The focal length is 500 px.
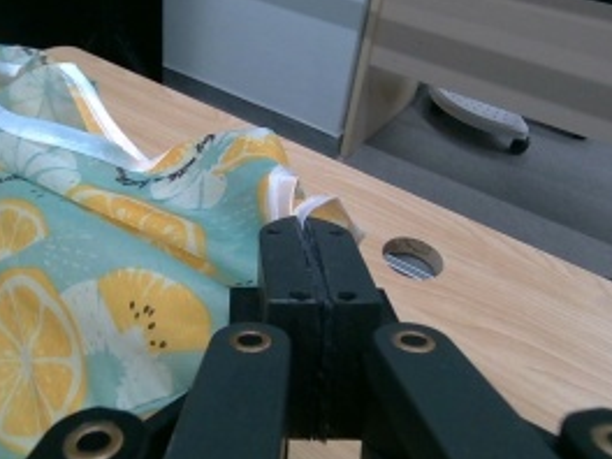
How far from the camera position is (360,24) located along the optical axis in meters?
1.38

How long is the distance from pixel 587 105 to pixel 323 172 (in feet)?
3.27

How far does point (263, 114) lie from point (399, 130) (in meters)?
0.48

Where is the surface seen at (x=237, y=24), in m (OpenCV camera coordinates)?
(-0.214, -0.637, 1.544)

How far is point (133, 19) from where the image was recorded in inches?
58.97

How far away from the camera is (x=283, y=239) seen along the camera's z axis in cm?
10.5

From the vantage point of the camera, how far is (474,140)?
5.910 feet

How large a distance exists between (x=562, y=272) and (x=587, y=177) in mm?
1458

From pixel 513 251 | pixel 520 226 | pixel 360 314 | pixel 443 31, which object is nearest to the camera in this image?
pixel 360 314

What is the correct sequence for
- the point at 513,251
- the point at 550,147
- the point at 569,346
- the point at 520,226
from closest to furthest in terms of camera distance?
the point at 569,346 → the point at 513,251 → the point at 520,226 → the point at 550,147

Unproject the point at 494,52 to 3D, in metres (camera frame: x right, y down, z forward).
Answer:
(0.456, -0.432, 1.270)

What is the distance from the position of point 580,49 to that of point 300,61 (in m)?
0.72

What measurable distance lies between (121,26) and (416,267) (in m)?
1.41

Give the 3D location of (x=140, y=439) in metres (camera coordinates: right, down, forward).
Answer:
(-0.019, 0.024, 0.056)

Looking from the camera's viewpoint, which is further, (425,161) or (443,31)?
(425,161)

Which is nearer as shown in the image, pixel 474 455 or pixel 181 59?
pixel 474 455

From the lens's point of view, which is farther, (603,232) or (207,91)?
(207,91)

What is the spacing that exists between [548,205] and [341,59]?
73.9cm

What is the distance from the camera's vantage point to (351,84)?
1.48 m

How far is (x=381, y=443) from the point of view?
0.07 meters

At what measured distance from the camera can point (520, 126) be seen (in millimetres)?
1739

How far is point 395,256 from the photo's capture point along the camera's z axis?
1.374 ft

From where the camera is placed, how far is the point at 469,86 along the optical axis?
1345 millimetres
